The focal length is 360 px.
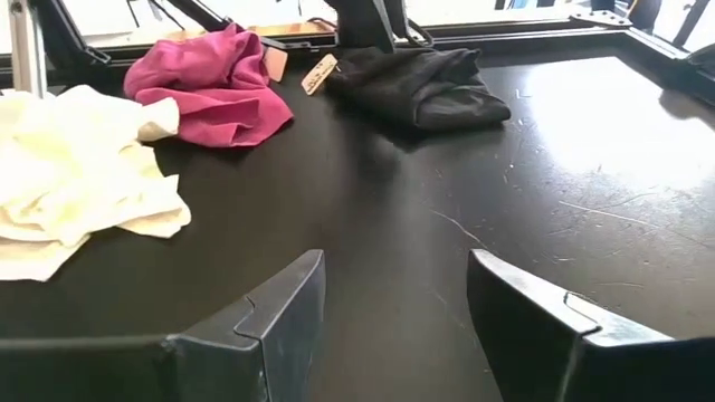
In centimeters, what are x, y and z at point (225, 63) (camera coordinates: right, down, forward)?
(-14.0, -14.3, 37.2)

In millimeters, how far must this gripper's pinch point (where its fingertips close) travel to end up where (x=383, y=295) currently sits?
116

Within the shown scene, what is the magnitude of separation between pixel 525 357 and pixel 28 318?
0.271m

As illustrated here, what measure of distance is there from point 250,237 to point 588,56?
473 millimetres

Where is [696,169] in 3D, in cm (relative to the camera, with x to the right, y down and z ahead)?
(27.5, -2.7, 29.5)

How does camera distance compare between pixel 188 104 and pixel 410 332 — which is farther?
pixel 188 104

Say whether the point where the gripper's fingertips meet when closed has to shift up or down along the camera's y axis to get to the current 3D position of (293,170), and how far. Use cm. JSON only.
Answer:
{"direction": "up", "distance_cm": 4.5}

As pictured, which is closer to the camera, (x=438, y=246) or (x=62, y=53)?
(x=438, y=246)

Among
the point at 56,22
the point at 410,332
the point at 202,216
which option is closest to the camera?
the point at 410,332

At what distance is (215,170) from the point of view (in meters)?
0.307

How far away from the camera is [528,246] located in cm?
24.2

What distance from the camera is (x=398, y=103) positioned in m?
0.347

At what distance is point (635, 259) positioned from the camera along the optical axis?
23.3 cm

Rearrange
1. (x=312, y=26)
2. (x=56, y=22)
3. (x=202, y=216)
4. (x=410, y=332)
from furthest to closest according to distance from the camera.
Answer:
(x=312, y=26), (x=56, y=22), (x=202, y=216), (x=410, y=332)

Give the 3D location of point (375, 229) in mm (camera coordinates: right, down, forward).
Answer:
(10, 19, 256)

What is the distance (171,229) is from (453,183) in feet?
0.697

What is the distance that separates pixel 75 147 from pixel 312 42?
1.022ft

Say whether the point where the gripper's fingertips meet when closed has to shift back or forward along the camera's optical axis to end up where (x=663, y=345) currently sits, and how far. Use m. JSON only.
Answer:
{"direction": "back", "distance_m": 0.066}

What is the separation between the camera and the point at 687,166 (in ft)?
0.973

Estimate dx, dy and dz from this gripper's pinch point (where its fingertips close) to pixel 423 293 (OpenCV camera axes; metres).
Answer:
(0.027, 0.036, 0.110)

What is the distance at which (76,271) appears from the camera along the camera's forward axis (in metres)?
0.236

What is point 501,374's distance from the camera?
84mm

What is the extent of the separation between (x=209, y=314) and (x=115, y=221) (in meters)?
0.105

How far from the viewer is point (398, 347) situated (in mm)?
196

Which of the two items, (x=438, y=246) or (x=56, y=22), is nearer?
(x=438, y=246)

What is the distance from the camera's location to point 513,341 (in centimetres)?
7.7

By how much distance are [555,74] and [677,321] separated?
1.039 ft
